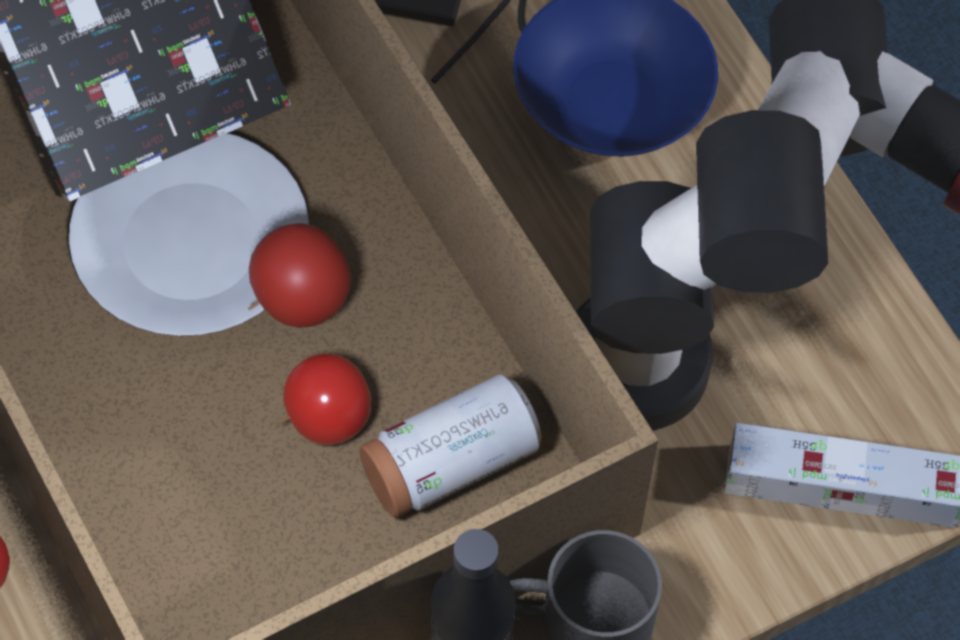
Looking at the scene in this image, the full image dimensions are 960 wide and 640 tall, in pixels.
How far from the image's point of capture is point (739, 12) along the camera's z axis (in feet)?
10.278

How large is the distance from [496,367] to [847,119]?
0.356 metres

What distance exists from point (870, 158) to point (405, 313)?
3.726 ft

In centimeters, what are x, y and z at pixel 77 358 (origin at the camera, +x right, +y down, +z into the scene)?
(-32.2, 3.1, 202.3)

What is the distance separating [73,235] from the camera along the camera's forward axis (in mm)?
2052

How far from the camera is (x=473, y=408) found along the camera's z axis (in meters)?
1.935

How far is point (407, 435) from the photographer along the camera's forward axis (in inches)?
75.75

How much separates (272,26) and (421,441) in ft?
1.485

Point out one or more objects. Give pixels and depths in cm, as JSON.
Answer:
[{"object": "bottle", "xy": [473, 593], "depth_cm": 173.4}, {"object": "mug", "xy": [597, 590], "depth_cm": 193.7}]

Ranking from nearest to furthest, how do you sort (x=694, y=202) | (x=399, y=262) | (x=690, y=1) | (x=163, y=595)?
(x=694, y=202), (x=163, y=595), (x=399, y=262), (x=690, y=1)

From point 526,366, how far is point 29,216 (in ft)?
1.421

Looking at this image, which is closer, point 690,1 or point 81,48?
point 81,48

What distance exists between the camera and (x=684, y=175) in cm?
212.0

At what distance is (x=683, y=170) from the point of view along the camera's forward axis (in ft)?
6.963

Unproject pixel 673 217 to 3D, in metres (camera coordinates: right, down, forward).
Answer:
(0.140, -0.074, 1.826)

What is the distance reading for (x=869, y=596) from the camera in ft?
9.078

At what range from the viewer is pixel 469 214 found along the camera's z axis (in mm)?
1968

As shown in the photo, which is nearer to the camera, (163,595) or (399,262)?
(163,595)
